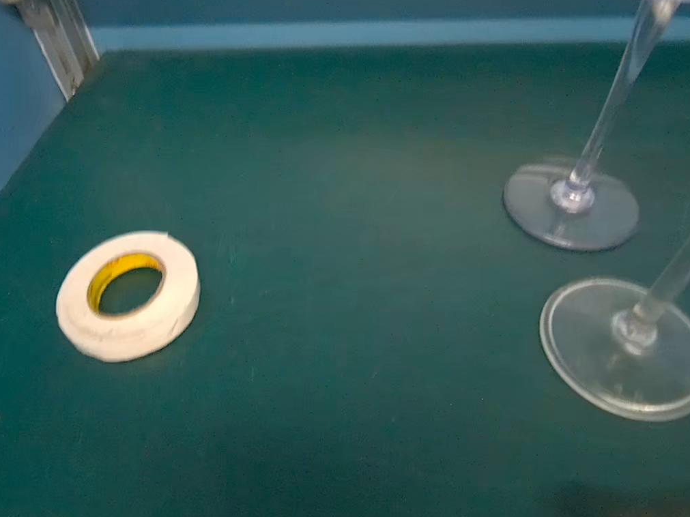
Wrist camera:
Which half of the frame is the better place to drop a tool that must not touch the tape roll, left or right?
1) right
2) left
1) right
Would the tape roll sit on the right once the photo is rotated through 180 degrees?
1) yes
2) no
1) yes
